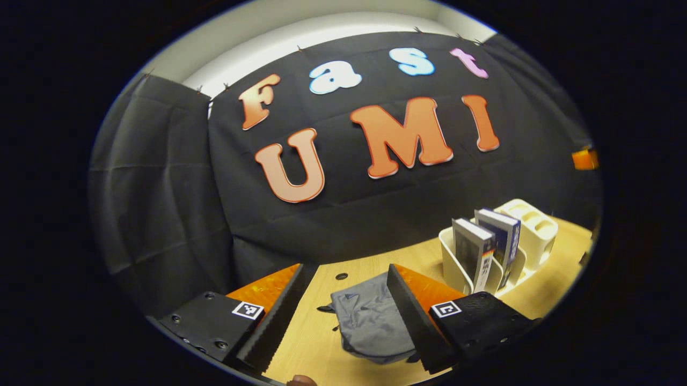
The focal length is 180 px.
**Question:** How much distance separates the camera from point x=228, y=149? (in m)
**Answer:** 0.748 m

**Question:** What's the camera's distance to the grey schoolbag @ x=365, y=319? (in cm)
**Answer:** 37.3 cm

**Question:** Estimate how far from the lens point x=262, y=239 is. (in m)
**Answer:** 0.824 m

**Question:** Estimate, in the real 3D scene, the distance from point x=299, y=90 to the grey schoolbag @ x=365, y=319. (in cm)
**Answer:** 104.6 cm

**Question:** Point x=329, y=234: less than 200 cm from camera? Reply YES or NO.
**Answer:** YES

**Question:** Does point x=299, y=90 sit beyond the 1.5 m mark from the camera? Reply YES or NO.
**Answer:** NO

